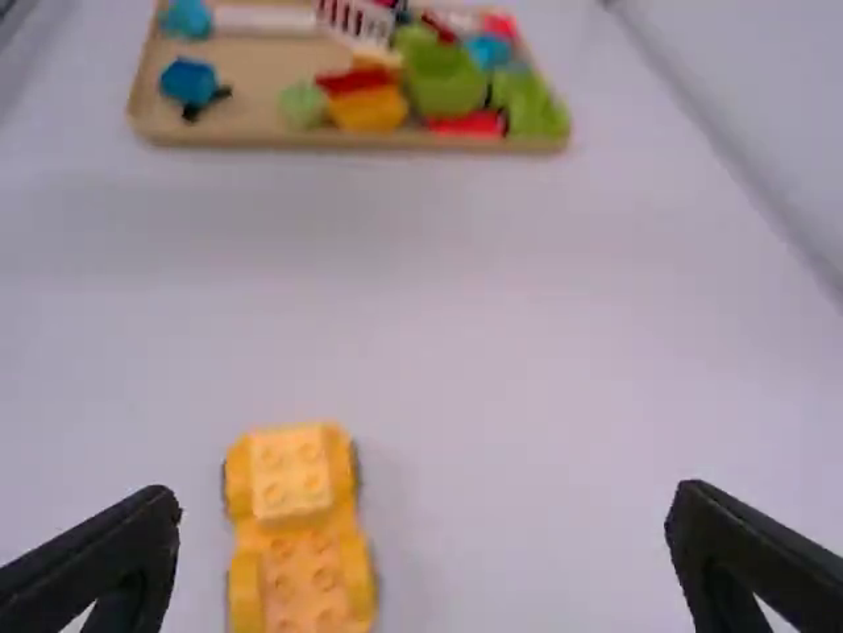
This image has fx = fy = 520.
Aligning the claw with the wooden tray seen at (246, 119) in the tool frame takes 14.9 cm to the left and 3.8 cm up.
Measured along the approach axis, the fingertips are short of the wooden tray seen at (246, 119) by 38.7 cm.
